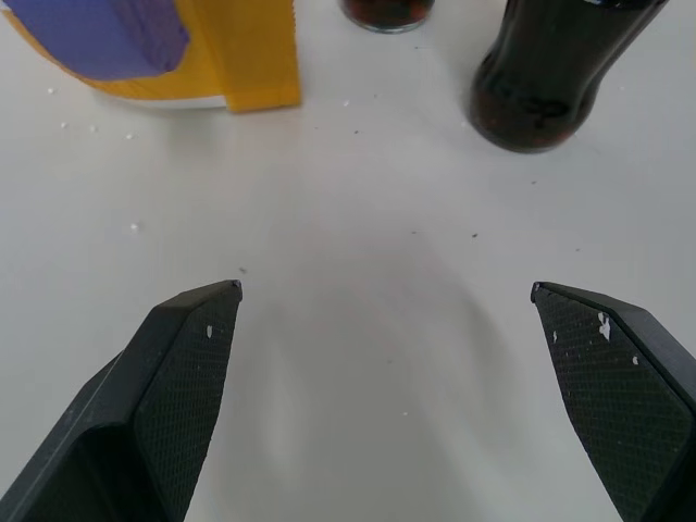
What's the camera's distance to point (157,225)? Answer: Its depth is about 0.175 meters.
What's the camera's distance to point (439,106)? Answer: Its depth is about 0.210 meters.
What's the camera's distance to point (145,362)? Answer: Its depth is about 0.064 meters.
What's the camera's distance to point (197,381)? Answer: Its depth is about 0.076 meters.
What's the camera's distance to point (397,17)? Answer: Its depth is about 0.224 meters.
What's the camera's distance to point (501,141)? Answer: Its depth is about 0.198 meters.
